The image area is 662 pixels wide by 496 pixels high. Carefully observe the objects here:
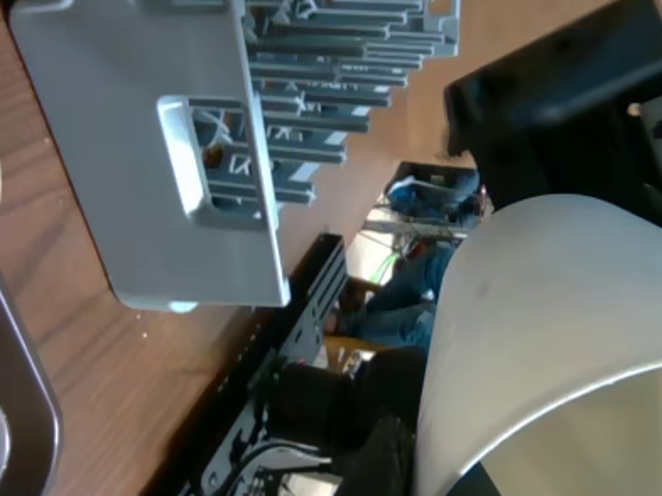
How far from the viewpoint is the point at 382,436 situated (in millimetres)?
83

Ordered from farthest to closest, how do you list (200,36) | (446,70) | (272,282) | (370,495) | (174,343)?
(446,70), (174,343), (272,282), (200,36), (370,495)

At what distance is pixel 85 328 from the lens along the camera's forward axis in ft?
0.991

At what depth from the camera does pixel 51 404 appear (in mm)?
263

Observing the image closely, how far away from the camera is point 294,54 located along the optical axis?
16.14 inches

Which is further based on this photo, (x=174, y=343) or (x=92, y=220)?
(x=174, y=343)

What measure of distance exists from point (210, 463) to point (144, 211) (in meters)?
0.198

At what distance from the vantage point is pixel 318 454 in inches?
16.74

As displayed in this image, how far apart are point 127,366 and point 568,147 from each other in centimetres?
27.5

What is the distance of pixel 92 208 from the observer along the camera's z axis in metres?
0.286

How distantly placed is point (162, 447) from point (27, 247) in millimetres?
176

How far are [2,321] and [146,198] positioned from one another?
77 millimetres

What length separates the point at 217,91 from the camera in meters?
0.229

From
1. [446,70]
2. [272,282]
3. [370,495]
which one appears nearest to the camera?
[370,495]

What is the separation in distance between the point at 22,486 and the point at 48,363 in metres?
0.055

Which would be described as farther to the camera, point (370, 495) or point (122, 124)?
point (122, 124)

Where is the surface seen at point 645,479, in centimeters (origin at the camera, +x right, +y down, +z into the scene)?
(6.8, 5.0, 10.9)

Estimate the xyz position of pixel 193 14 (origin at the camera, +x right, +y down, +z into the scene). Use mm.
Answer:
(-51, -88, 215)

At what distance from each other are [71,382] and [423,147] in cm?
70.0

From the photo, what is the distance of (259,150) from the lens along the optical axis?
0.240 meters

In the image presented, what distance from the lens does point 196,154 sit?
0.262 m

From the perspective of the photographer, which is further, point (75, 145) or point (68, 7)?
point (75, 145)

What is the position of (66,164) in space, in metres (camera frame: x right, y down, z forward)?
(-0.121, -0.039, 0.274)
